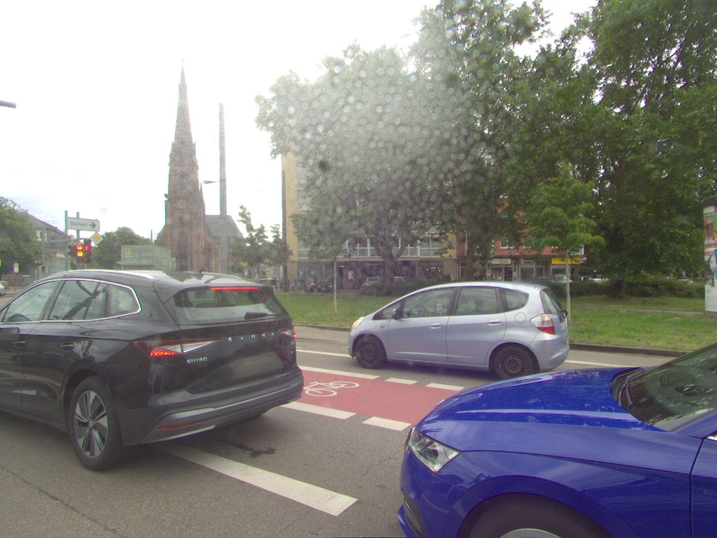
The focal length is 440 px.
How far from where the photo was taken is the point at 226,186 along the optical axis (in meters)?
23.4

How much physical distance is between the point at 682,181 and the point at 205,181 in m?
23.5

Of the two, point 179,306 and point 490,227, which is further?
point 490,227

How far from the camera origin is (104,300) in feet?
13.0

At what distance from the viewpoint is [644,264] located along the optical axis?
23.8 meters

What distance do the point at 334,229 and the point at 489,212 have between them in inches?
577

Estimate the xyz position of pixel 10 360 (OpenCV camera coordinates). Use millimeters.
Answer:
(-3423, 867, 4441)

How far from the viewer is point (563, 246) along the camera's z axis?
14075mm

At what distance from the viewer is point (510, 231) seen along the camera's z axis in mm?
30067

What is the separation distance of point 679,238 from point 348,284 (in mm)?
34254

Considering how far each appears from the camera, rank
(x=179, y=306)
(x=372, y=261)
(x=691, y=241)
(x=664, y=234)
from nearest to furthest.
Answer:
1. (x=179, y=306)
2. (x=691, y=241)
3. (x=664, y=234)
4. (x=372, y=261)

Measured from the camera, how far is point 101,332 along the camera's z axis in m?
3.70

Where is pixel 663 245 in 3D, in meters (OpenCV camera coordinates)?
(15.67, -1.16, 22.07)

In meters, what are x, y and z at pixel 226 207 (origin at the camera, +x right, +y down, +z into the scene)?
(-6.87, -3.06, 23.34)

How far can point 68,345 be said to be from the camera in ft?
12.9

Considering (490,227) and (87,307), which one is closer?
(87,307)

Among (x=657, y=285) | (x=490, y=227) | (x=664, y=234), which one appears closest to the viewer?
(x=664, y=234)

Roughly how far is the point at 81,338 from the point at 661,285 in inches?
1320

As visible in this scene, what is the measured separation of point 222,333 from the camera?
12.0 feet

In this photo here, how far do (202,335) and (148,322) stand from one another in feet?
1.42

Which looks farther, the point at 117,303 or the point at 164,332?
the point at 117,303

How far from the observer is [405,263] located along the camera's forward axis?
5112cm

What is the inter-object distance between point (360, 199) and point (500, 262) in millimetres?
18620
